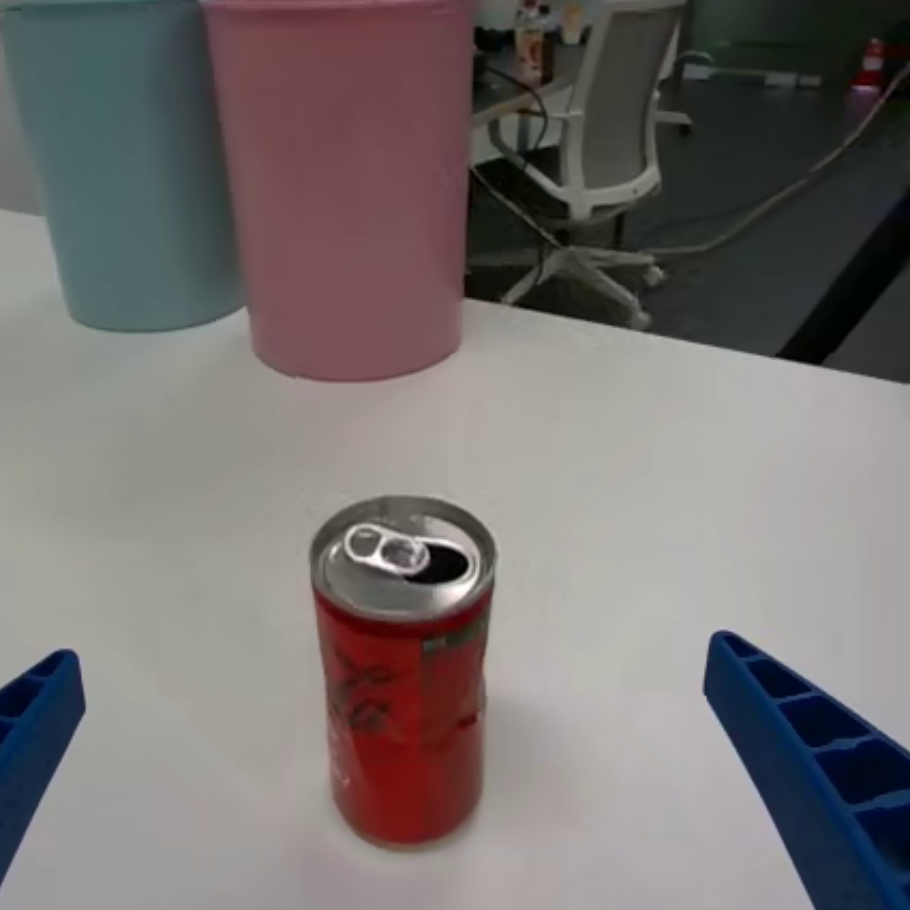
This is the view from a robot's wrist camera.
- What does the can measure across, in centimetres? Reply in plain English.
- I'd put it at 4.4 centimetres.
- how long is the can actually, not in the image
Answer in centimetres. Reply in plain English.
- Best guess, 10.9 centimetres.
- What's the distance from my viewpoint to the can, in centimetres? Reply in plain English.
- The depth is 21.5 centimetres.
